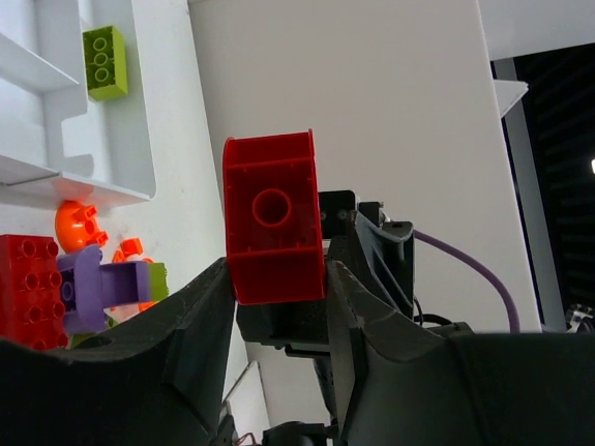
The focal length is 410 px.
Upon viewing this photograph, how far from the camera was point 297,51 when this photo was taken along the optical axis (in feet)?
2.589

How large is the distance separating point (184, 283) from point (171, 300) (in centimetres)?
44.7

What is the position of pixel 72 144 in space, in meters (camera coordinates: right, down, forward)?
(-0.189, -0.066, 0.340)

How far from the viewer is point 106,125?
39.6 centimetres

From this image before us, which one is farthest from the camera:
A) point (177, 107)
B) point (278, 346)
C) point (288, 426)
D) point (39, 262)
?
point (177, 107)

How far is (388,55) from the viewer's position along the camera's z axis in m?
0.768

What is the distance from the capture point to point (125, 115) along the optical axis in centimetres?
39.6

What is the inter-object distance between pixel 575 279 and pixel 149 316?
4552mm

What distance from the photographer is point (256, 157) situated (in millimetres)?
146

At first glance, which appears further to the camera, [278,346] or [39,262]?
[278,346]

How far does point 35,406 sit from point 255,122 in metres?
0.788

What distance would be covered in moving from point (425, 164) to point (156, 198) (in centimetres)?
49.7

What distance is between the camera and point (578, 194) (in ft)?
11.556

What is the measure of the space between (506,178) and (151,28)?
647 mm

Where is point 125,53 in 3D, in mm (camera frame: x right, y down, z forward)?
(-170, -168, 400)

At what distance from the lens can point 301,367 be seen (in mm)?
785

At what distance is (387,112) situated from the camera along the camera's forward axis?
30.16 inches

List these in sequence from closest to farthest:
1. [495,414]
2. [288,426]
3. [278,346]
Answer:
[495,414], [278,346], [288,426]

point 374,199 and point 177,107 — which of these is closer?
point 177,107

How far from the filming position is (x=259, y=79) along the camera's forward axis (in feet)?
2.615

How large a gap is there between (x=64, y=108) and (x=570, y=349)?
1.158 feet

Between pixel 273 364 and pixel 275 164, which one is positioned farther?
pixel 273 364

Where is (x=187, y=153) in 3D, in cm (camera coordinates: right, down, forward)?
(-16.8, -10.7, 62.4)
